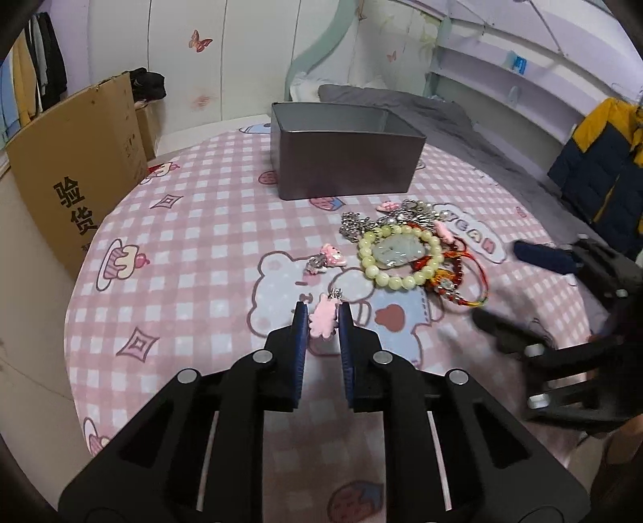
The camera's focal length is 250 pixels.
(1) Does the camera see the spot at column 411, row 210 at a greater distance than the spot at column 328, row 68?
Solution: no
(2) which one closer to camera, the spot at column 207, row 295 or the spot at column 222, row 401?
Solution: spot at column 222, row 401
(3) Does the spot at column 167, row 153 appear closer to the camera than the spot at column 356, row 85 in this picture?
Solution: yes
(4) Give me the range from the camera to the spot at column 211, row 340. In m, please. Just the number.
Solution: 0.127
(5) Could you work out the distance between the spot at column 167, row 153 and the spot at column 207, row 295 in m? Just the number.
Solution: 1.067
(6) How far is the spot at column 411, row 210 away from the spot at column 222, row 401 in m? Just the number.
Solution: 0.218
